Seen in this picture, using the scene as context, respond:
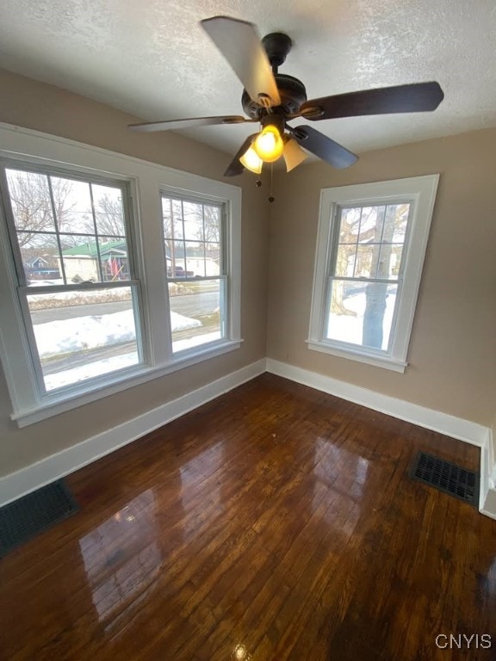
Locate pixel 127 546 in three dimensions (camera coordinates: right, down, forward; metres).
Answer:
(-0.66, 1.19, 1.47)

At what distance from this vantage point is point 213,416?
265 centimetres

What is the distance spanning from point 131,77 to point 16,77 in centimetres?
60

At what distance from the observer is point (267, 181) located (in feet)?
9.98

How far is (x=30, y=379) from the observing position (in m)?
1.71

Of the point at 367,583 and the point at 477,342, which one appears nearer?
the point at 367,583

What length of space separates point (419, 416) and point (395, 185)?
2123mm

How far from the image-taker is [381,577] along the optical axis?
1353 millimetres

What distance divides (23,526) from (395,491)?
2345mm

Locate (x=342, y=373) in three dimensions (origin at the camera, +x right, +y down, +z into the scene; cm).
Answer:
(106, 49, 300)

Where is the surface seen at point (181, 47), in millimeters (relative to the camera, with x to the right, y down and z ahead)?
(-312, -1321, 1249)

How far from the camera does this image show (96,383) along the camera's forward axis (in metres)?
2.05

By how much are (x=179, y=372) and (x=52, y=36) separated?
2.22m

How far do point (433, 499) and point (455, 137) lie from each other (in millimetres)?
2643

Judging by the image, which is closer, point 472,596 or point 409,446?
point 472,596

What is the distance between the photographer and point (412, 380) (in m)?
2.56

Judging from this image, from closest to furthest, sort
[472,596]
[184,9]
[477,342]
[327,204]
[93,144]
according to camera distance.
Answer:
[184,9], [472,596], [93,144], [477,342], [327,204]

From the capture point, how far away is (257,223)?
3.03 m

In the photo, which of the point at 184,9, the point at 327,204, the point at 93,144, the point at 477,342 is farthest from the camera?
the point at 327,204

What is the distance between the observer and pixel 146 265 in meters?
2.13

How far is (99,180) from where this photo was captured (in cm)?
184

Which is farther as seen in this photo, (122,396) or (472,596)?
(122,396)

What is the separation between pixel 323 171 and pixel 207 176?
119 centimetres
